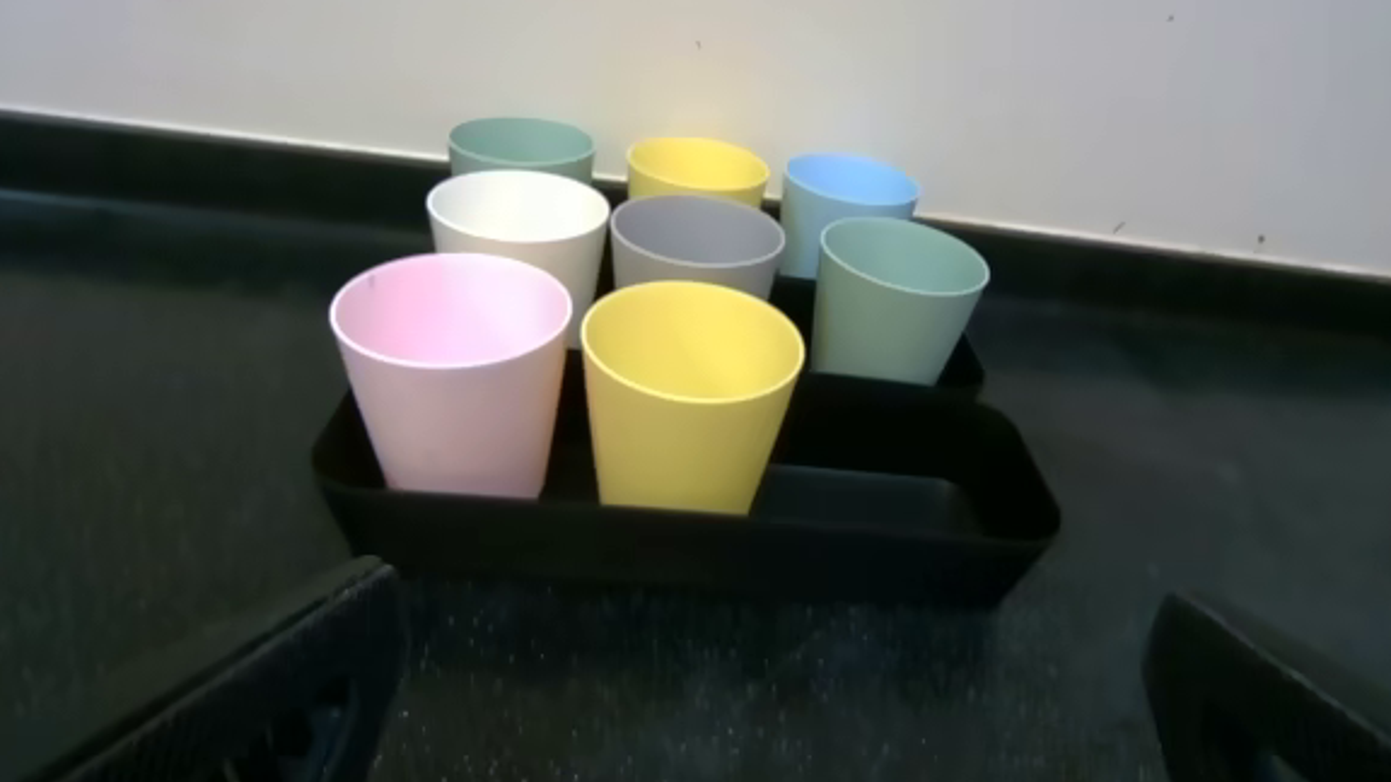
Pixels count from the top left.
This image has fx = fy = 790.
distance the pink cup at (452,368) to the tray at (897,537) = 15.4 centimetres
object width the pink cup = 6.6 centimetres
